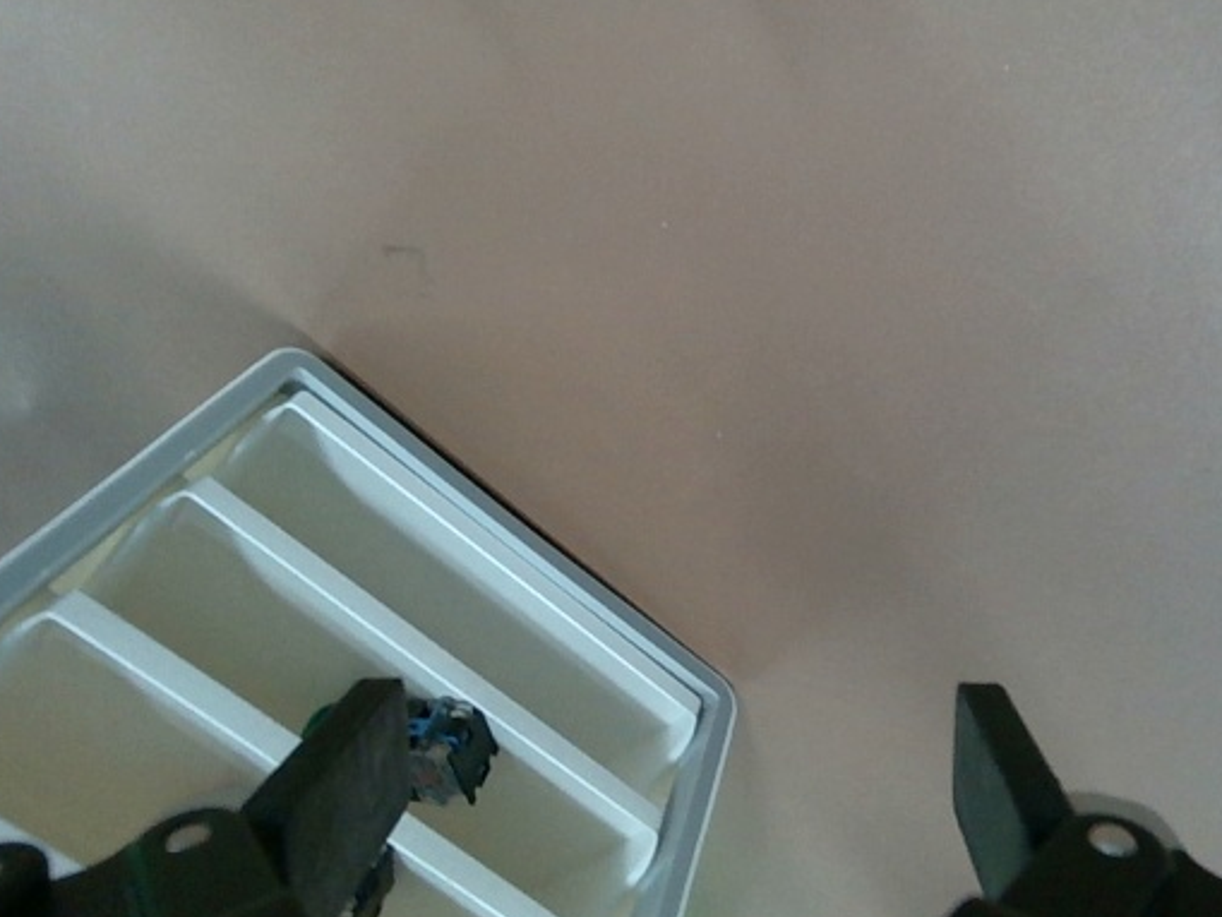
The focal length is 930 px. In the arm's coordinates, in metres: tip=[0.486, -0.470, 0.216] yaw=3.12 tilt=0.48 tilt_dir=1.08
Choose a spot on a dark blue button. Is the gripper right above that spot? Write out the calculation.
Dark blue button: at (452, 747)
Where the gripper would land: (844, 263)
Error right in the image ≈ -0.144 m
Error up in the image ≈ -0.186 m
Image right, in the arm's axes = (cos(yaw), sin(yaw)) = (cos(3.12), sin(3.12)) = (-1.000, 0.022)
Image up, in the arm's axes = (-sin(yaw), cos(yaw)) = (-0.022, -1.000)
Move = error right × image right + error up × image up = -0.144 × (-1.000, 0.022) + (-0.186) × (-0.022, -1.000) = (0.148, 0.183) m
Goal = tip + move = (0.486, -0.470) + (0.148, 0.183) = (0.634, -0.287) m
Distance to move = √(0.148² + 0.183²) = 0.235 m
Lined up (within 0.02 m)? 0.235 ≥ 0.02, so no
